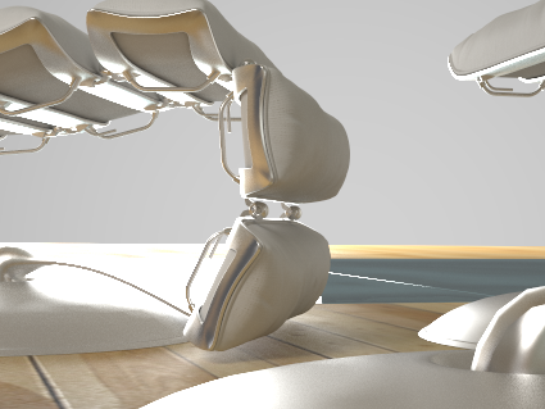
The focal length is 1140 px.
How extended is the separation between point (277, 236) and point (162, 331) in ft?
0.60

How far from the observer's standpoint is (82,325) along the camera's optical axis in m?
1.27

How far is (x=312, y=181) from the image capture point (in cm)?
131

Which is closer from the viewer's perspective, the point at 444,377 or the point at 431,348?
the point at 444,377

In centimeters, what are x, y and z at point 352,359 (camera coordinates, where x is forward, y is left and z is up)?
(69, -5, -9)

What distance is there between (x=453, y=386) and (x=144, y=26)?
2.25 ft

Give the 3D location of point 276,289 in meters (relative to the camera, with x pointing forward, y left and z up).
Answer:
(1.16, 0.00, -0.09)

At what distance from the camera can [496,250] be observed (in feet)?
20.6

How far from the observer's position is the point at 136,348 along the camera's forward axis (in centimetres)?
127

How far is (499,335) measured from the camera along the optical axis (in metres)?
0.62

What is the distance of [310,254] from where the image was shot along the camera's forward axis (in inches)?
56.3

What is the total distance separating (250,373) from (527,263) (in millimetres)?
3654

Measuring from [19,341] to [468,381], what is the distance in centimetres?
75

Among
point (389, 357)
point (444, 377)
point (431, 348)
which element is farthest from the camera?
point (431, 348)

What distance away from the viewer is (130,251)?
5.18 meters

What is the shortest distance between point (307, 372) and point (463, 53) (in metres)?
1.05

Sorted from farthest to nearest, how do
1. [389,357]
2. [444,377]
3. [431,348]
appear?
[431,348]
[389,357]
[444,377]

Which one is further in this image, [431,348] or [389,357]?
[431,348]

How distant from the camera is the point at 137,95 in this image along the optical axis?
146 centimetres

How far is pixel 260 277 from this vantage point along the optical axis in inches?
44.9

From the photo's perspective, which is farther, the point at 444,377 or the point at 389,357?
the point at 389,357

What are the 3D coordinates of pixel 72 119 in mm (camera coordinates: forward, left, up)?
(1521, 263, 112)

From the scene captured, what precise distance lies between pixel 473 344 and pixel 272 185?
336 mm
